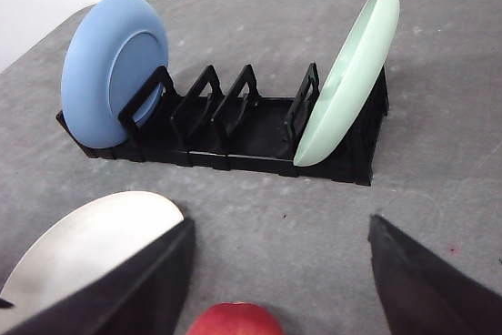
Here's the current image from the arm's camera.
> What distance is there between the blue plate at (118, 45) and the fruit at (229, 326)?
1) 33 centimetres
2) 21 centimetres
1
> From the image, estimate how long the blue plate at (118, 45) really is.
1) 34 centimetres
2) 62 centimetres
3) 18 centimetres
3
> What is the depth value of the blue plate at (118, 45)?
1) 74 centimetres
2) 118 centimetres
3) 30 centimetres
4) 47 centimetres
4
